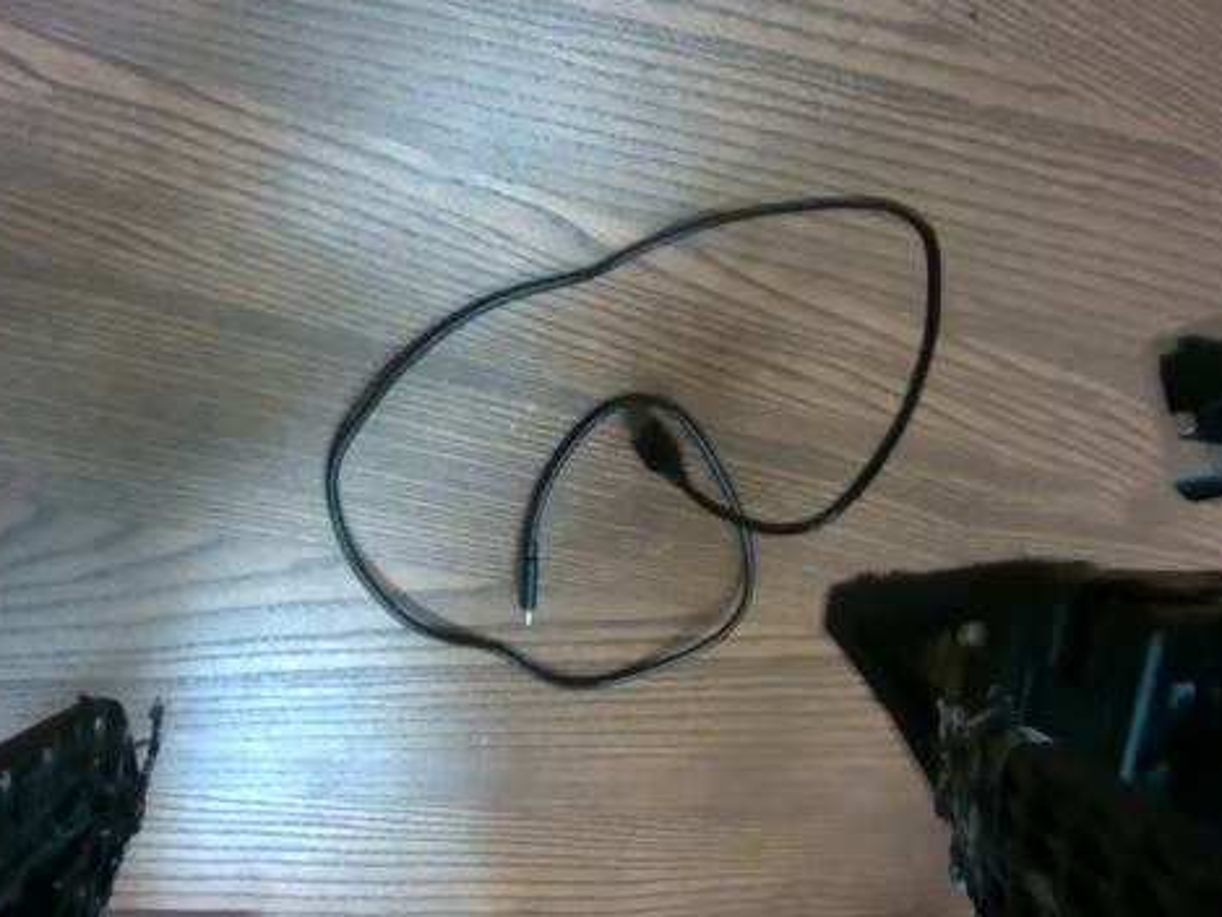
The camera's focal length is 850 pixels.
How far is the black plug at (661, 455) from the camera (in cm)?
39.2
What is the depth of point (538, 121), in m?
0.325
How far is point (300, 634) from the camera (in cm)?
35.9
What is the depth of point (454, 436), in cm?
35.2
